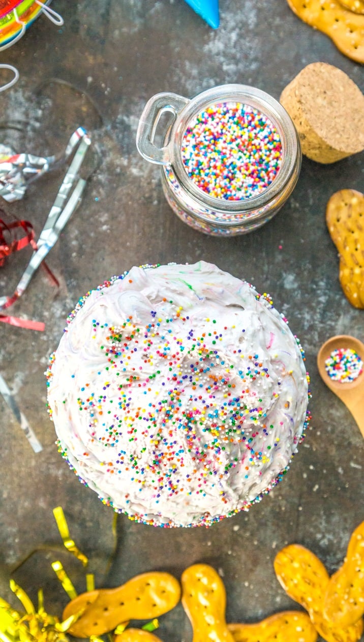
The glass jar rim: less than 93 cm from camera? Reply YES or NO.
YES

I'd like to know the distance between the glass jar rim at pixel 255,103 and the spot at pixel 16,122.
Roughly 12.8 cm.

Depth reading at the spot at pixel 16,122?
I'd estimate 44.1 cm.

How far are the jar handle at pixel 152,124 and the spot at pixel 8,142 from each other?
Approximately 9.0 cm.

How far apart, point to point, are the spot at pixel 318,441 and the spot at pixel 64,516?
That's roughly 13.5 cm.

